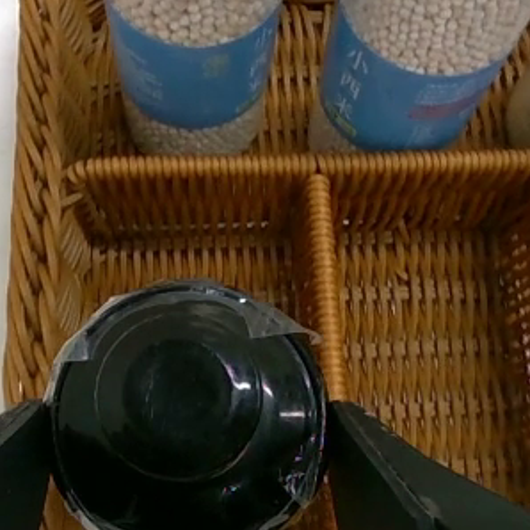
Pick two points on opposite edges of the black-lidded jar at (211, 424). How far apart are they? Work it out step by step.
Physical size ~ 5.1 cm
Edges: (54, 424), (324, 424)
Size in the image = 324 - 54 = 270 px
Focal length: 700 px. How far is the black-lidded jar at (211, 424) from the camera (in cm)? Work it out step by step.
Distance from the camera = focal length * physical size / size in the image = 700 * 5.1 / 270 = 13.2 cm
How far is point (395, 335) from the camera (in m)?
0.280
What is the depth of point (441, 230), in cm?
29.1
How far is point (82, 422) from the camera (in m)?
0.129
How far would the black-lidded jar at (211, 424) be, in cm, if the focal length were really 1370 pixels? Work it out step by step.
Distance from the camera = focal length * physical size / size in the image = 1370 * 5.1 / 270 = 25.9 cm
